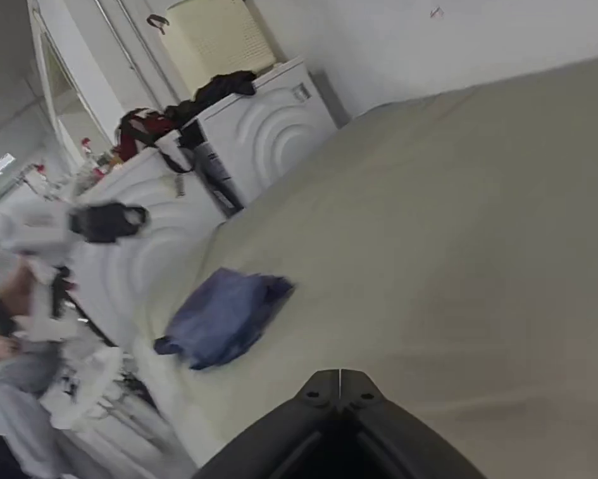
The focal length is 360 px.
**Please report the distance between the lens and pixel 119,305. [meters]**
1.049

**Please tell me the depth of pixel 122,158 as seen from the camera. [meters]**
1.087

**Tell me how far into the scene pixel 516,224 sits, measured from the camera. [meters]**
0.385

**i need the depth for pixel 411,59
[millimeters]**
1180

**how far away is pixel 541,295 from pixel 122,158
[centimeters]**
118.5

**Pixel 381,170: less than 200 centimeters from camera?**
yes

